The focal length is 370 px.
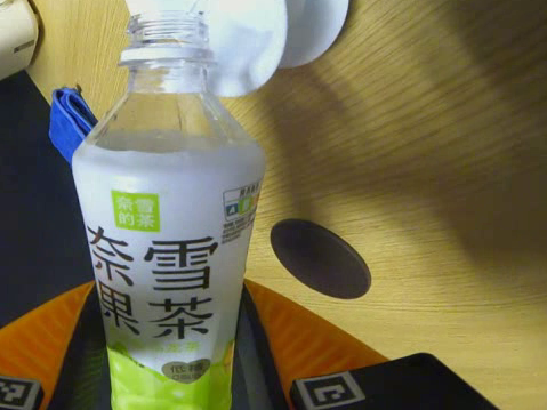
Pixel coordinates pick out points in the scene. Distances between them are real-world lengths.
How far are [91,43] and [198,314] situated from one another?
12.12 inches

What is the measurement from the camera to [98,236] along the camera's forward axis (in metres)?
0.09

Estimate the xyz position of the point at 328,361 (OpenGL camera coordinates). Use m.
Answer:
(0.019, -0.051, -0.097)

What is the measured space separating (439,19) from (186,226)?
0.11 m

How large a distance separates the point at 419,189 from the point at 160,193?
0.429 ft

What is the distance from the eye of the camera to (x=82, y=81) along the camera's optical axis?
34.9cm

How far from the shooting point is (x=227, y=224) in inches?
3.64

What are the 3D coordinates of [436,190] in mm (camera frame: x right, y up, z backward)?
(78, 4, -161)

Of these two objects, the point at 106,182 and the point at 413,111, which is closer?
the point at 106,182

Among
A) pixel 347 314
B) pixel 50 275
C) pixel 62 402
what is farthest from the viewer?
pixel 50 275

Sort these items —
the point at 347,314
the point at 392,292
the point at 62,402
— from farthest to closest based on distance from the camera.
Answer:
the point at 347,314 > the point at 392,292 > the point at 62,402

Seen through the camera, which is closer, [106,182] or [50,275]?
[106,182]

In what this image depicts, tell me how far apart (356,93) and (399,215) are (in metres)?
0.08

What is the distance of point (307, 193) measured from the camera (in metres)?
0.23

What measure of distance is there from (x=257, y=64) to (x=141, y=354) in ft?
0.38

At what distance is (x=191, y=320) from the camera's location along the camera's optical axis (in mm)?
102

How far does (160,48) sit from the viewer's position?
0.270ft

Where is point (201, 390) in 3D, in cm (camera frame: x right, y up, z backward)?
(-2.0, -8.0, -12.1)

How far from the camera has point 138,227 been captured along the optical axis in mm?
82

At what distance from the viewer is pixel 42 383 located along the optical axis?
69mm

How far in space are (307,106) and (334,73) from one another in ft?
0.09

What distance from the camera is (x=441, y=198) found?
162 mm

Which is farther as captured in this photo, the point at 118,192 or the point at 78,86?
the point at 78,86
